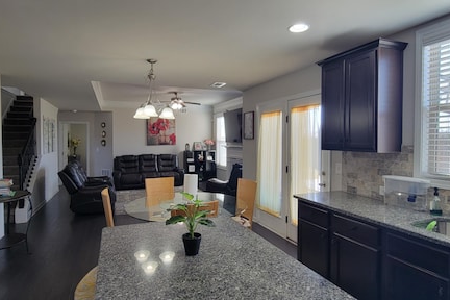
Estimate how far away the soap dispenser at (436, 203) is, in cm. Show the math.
Edge pixels: (435, 187), (435, 215)
Physical size ~ 21.4 cm
Size in the image = 215 - 187 = 28 px
Focal length ~ 300 px
Distance = focal length * physical size / size in the image = 300 * 21.4 / 28 = 229.3 cm
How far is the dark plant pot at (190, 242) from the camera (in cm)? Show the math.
Edge pixels: (193, 232), (193, 256)
Physical size ~ 11.9 cm
Size in the image = 256 - 232 = 24 px
Distance = focal length * physical size / size in the image = 300 * 11.9 / 24 = 148.8 cm
